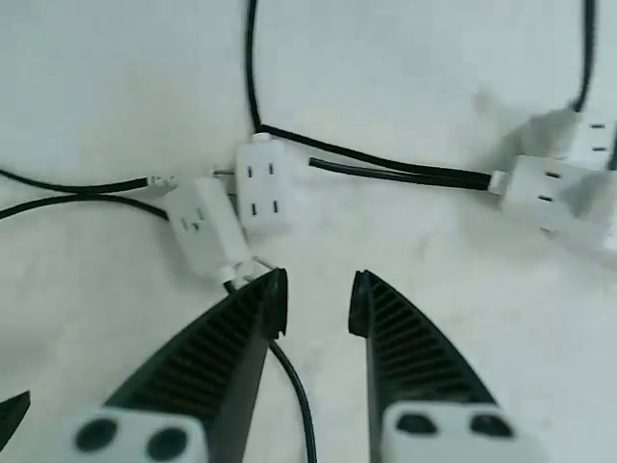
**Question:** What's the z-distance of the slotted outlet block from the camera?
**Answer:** 23.1 cm

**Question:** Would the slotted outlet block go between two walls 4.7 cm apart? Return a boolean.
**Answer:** true

